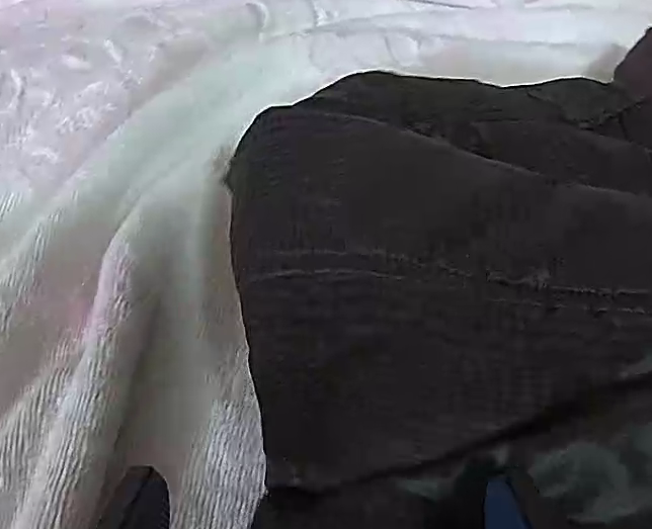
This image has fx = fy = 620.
the point at (466, 379)-the point at (574, 169) closer to camera: The point at (466, 379).
distance from the point at (574, 169) to the point at (484, 143): 1.5 inches.
the point at (13, 70) vs the point at (484, 143) depth delta: 2.5 inches.
camera distance the point at (99, 65) minus the point at (513, 346): 5.7 inches.
range to the point at (77, 221): 7.9 inches.
